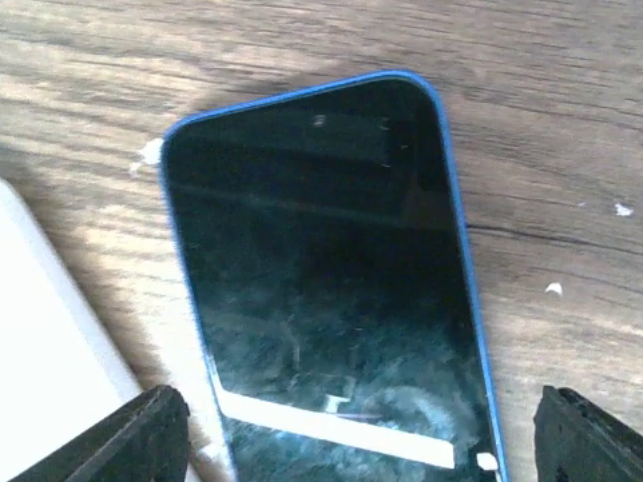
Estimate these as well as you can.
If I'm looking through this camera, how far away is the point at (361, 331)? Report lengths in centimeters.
12.9

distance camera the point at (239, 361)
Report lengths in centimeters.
13.7

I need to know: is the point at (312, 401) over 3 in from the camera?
yes

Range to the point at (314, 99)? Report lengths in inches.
4.8

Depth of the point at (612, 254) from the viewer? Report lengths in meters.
0.123

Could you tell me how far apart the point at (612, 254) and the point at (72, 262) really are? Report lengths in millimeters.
143

